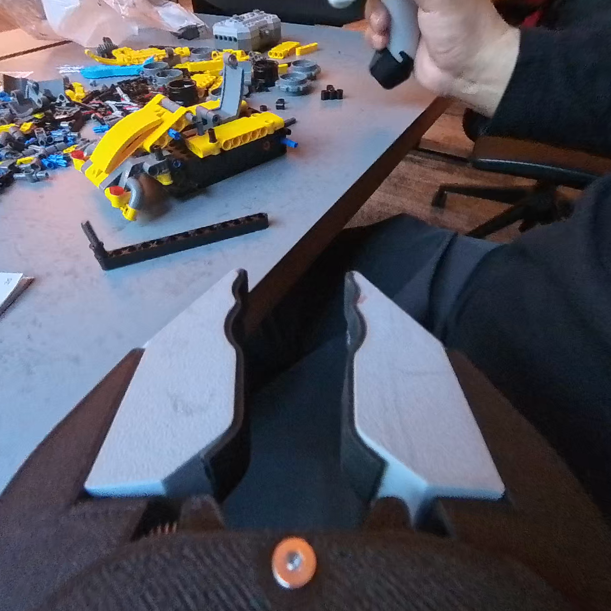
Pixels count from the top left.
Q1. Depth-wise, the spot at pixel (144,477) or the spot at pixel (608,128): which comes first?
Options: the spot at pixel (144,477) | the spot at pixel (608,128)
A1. the spot at pixel (144,477)

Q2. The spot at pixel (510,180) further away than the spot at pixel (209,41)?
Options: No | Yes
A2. Yes

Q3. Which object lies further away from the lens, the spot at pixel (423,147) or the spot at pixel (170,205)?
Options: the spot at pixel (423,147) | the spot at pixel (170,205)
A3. the spot at pixel (423,147)

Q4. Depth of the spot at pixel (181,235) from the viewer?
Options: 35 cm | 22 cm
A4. 22 cm

